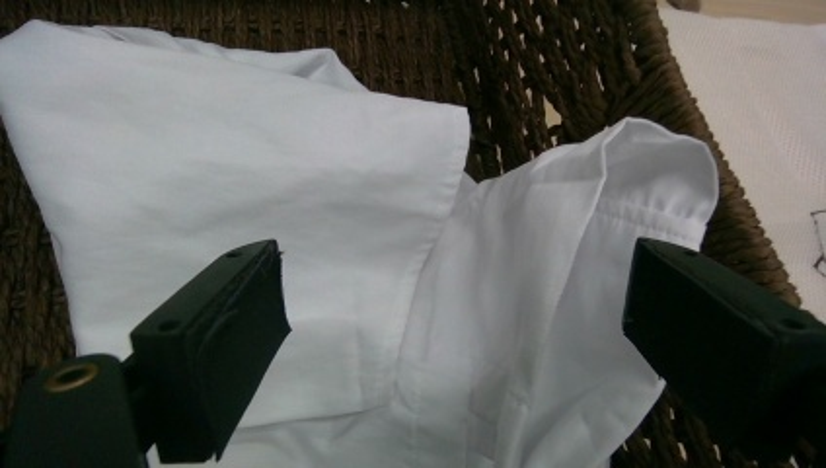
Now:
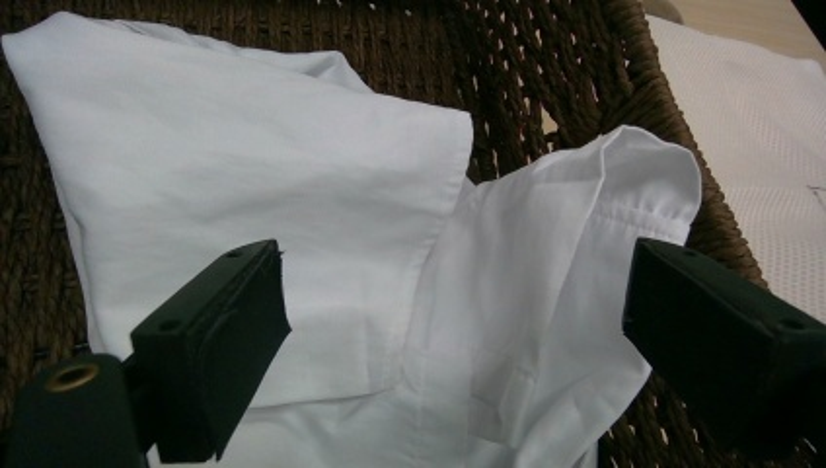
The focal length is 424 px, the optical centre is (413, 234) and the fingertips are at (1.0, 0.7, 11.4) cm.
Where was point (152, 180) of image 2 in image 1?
[130, 192]
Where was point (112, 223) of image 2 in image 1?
[89, 239]
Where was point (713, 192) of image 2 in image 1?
[732, 187]
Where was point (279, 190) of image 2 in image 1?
[265, 197]
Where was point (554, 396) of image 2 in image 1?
[558, 411]
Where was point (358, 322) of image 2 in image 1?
[350, 335]
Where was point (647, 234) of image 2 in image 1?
[656, 235]
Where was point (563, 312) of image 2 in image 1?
[568, 318]
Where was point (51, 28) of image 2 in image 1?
[22, 37]
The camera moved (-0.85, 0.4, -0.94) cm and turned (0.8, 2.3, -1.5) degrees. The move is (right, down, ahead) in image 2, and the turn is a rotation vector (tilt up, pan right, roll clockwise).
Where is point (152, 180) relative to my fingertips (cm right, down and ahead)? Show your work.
In image 1: (130, 192)
Lens distortion: small
Without the rotation = (130, 192) rotated by (-0.8, -2.3, 1.5) degrees = (106, 189)
Shift in x = 106 - 152 = -46 px
Pixels from centre = 106 - 413 = -307 px
Depth = (focal length * move right - pixels from centre * move ahead) / shift = (424 * (-0.85) - (-307) * (-0.94)) / (-46) = (-360.4 - 288.58) / (-46) = -648.98 / (-46) = 14.1 cm
Right of the camera = (x - centre x) * depth / focal length = (152 - 413) * 14.1 / 424 = -8.7 cm
Down from the camera = (y - centre y) * depth / focal length = (180 - 234) * 14.1 / 424 = -1.8 cm
Offset = (right, down, depth) - fingertips = (-8.7, -1.8, 14.1) - (1.0, 0.7, 11.4) = (-9.7, -2.5, 2.7) cm
Between the fingers? no
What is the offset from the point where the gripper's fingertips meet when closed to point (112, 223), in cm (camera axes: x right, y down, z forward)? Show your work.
In image 1: (89, 239)
Lens distortion: small
Without the rotation = (89, 239) rotated by (-0.8, -2.3, 1.5) degrees = (61, 236)
Shift in x = 61 - 112 = -51 px
Pixels from centre = 61 - 413 = -352 px
Depth = (focal length * move right - pixels from centre * move ahead) / shift = (424 * (-0.85) - (-352) * (-0.94)) / (-51) = (-360.4 - 330.88) / (-51) = -691.28 / (-51) = 13.6 cm
Right of the camera = (x - centre x) * depth / focal length = (112 - 413) * 13.6 / 424 = -9.7 cm
Down from the camera = (y - centre y) * depth / focal length = (223 - 234) * 13.6 / 424 = -0.4 cm
Offset = (right, down, depth) - fingertips = (-9.7, -0.4, 13.6) - (1.0, 0.7, 11.4) = (-10.7, -1.1, 2.2) cm
Between the fingers? no
